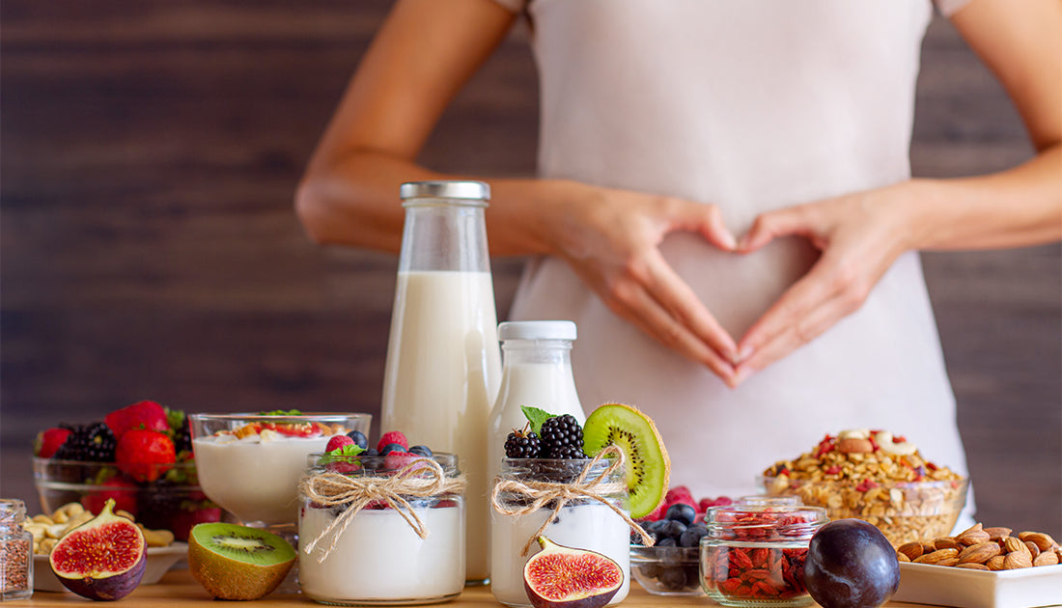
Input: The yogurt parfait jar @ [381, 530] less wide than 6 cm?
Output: No.
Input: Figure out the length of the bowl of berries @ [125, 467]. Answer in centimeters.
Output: Approximately 13.0 cm.
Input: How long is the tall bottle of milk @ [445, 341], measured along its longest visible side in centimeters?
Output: Approximately 25.8 cm.
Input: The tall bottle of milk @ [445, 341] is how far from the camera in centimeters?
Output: Approximately 102.0 cm.
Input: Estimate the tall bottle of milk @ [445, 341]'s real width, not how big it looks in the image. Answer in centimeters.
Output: Approximately 7.0 cm.
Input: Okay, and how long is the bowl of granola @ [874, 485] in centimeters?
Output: Approximately 13.5 cm.
